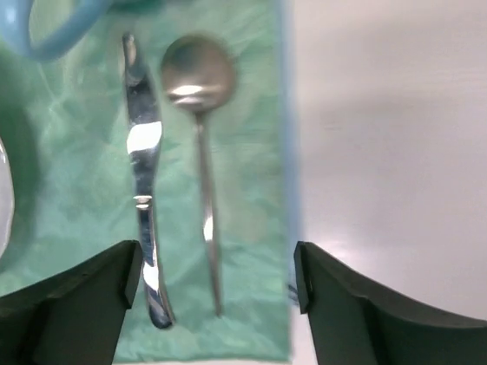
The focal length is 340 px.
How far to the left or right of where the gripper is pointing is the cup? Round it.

0.08 m left

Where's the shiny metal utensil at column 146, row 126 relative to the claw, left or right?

left

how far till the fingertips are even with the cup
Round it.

~0.06 m

